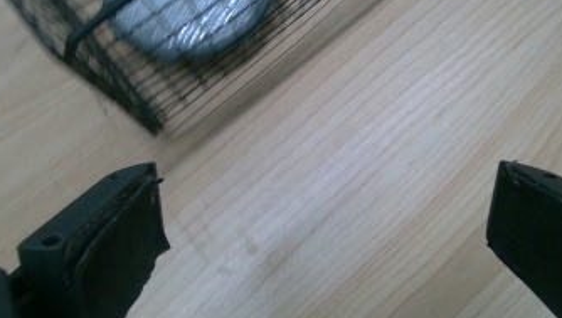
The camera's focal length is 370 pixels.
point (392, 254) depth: 16 centimeters
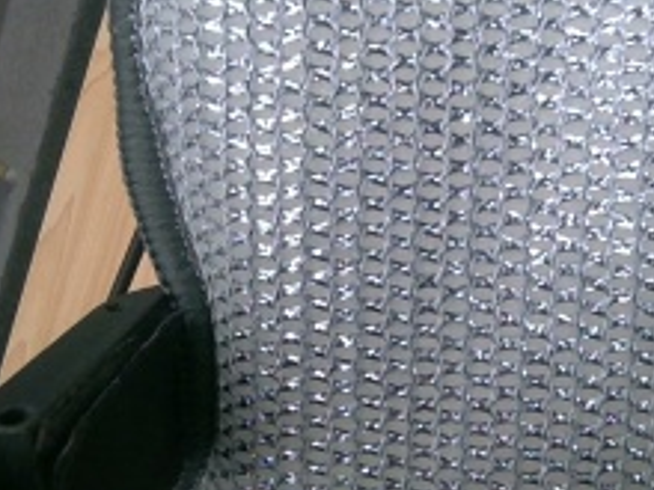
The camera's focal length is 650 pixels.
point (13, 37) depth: 132 centimeters
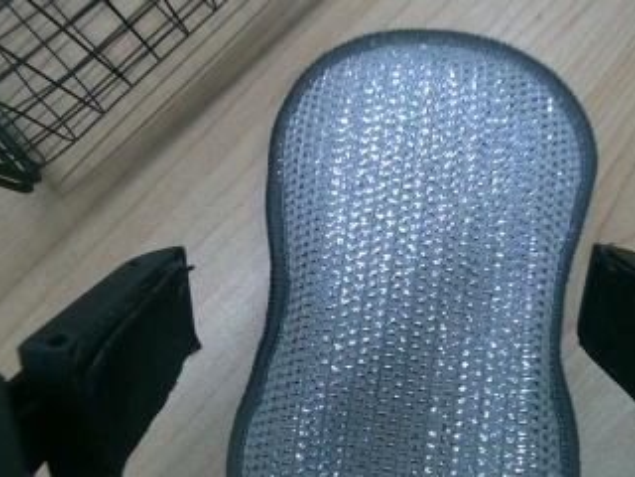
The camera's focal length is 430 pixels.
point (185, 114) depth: 15 centimeters
